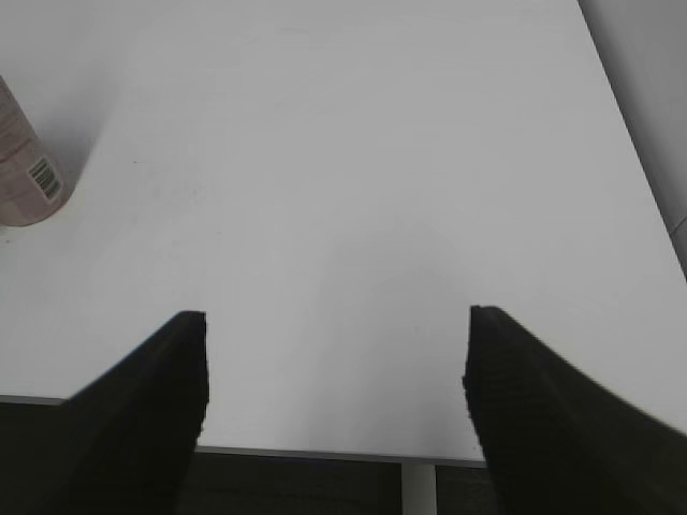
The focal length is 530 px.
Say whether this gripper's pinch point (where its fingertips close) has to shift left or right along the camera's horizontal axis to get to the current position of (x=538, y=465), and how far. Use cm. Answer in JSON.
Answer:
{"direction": "right", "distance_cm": 3.2}

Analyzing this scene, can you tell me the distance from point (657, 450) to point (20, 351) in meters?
0.39

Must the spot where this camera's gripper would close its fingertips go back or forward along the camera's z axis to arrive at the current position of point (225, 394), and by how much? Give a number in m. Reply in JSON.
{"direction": "forward", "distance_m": 0.221}

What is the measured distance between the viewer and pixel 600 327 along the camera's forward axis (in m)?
0.38

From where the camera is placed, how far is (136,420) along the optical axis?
3.23 inches

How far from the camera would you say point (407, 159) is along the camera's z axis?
18.55 inches

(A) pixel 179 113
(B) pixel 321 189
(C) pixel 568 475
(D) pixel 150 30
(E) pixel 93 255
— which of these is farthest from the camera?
(D) pixel 150 30

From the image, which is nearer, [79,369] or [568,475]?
[568,475]

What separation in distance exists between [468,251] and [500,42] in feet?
0.95

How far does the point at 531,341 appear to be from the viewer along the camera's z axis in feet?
0.33

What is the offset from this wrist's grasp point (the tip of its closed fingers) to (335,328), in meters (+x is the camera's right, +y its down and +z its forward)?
(-0.006, 0.039, 0.251)

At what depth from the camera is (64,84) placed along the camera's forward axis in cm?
51.7

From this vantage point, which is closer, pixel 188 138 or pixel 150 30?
pixel 188 138

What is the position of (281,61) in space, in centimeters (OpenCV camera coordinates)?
(-6.7, -18.3, 54.8)

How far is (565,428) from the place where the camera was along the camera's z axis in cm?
7.5

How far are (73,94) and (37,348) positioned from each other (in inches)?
10.47

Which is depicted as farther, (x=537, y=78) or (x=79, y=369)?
(x=537, y=78)

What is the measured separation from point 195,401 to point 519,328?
0.07m

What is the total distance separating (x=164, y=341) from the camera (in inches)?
3.93

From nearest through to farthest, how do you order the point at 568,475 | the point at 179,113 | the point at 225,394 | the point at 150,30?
the point at 568,475
the point at 225,394
the point at 179,113
the point at 150,30

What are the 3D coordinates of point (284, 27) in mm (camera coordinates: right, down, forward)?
(-68, -233, 584)

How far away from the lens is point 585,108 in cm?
51.7

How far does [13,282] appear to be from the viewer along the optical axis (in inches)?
15.19

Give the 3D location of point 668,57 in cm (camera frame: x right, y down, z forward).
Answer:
(29.0, -16.3, 47.7)

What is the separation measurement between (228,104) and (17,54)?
9.19 inches

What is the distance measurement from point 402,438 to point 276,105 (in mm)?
326

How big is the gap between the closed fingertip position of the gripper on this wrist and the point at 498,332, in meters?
0.04
